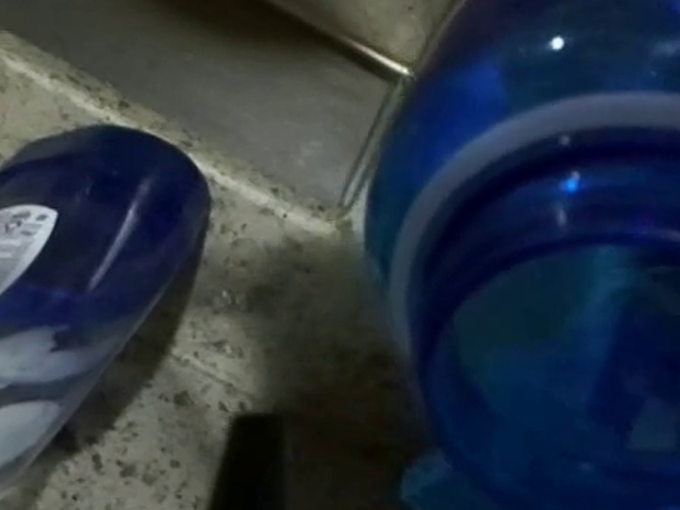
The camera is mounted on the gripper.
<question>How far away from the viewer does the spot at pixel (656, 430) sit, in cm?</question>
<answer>15.5 centimeters.</answer>
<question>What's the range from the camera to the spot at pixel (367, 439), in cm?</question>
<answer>57.3 centimeters.</answer>
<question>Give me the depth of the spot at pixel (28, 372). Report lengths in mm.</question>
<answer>411 millimeters.</answer>
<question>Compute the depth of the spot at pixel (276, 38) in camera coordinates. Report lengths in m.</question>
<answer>0.603 meters.</answer>
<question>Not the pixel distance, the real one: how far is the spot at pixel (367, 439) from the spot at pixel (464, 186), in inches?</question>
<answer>16.9 inches.</answer>
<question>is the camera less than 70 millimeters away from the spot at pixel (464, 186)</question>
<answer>No.</answer>
